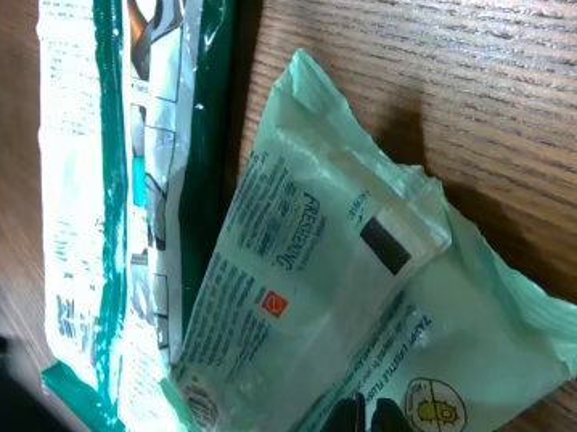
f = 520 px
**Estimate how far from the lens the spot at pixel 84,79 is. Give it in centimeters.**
about 21.7 cm

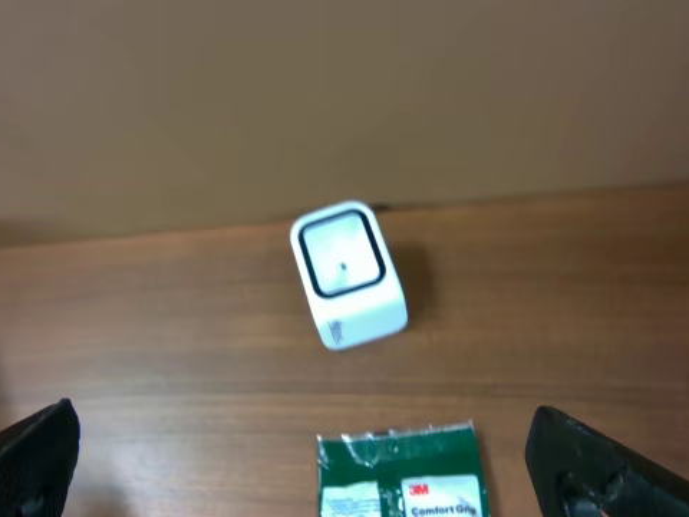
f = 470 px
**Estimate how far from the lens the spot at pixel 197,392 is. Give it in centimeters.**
about 47.5 cm

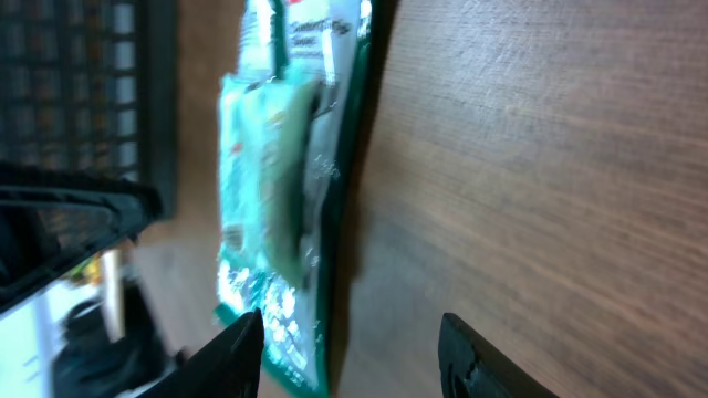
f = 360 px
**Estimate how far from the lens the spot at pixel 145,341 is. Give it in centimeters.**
about 183.2 cm

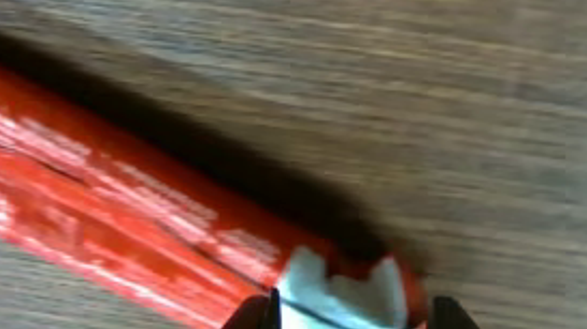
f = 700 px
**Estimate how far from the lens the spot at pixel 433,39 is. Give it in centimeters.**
about 9.7 cm

